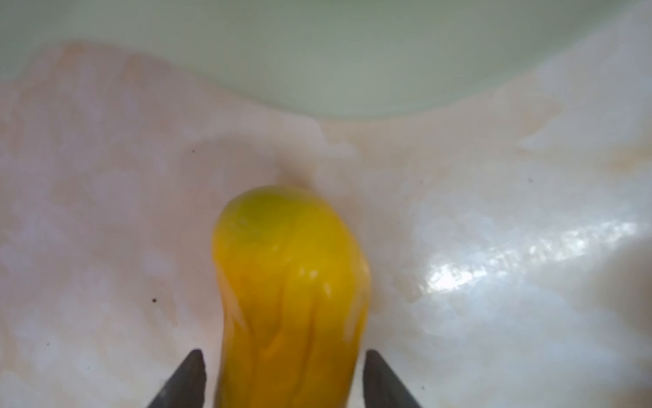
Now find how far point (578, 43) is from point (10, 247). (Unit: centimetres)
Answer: Roughly 22.8cm.
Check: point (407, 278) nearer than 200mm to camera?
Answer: yes
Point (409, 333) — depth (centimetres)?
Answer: Looks like 11.0cm.
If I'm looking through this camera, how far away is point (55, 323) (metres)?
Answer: I'd estimate 0.128m.
